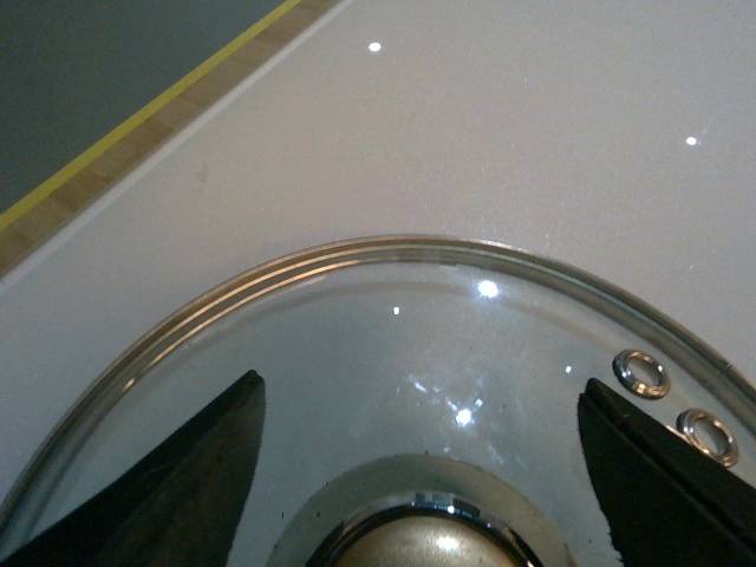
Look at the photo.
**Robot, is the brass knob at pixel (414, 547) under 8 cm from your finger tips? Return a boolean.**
True

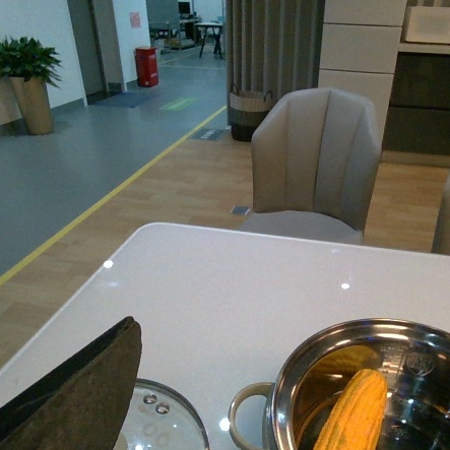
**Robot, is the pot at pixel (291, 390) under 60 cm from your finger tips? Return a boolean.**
True

